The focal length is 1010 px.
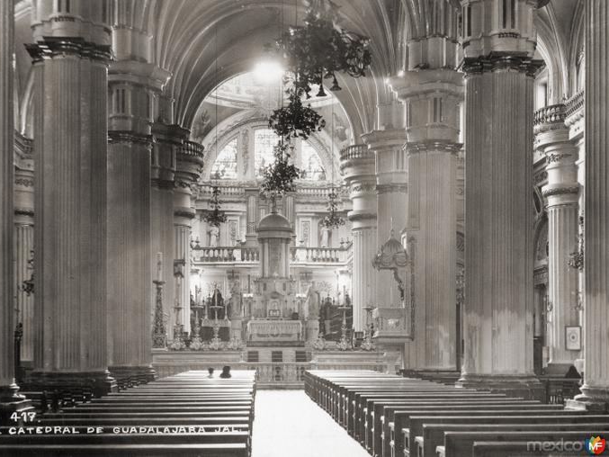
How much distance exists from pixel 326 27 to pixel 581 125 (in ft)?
47.6

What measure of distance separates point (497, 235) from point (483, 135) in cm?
154

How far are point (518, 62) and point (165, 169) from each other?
16.6 m

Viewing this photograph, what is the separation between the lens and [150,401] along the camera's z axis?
11.1m

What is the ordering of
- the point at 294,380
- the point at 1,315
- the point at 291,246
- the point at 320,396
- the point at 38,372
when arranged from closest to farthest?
the point at 1,315 → the point at 38,372 → the point at 320,396 → the point at 294,380 → the point at 291,246

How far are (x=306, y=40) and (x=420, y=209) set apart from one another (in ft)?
36.9

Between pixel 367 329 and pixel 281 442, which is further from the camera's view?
pixel 367 329

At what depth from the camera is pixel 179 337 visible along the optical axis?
31432 mm

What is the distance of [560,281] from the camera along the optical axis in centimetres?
2423

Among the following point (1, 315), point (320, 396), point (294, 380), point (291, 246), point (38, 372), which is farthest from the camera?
point (291, 246)

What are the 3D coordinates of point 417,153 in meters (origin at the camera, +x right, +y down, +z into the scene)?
(2.42, -1.60, 21.48)

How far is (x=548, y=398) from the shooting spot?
1723cm

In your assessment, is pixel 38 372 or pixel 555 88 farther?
pixel 555 88

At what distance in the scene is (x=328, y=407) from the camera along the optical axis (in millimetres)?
19339

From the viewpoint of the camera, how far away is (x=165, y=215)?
3009 centimetres

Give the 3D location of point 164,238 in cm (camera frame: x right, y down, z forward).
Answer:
(-420, 31, 3022)

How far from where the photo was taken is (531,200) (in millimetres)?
14737

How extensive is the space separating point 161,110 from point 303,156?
18.5 metres

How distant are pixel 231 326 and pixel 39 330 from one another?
28.2m

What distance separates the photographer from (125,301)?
2047 centimetres

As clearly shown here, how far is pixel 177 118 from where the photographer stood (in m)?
33.3

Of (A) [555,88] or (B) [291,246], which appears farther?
(B) [291,246]

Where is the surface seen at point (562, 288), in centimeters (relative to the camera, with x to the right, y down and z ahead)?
(621, 144, 2415)
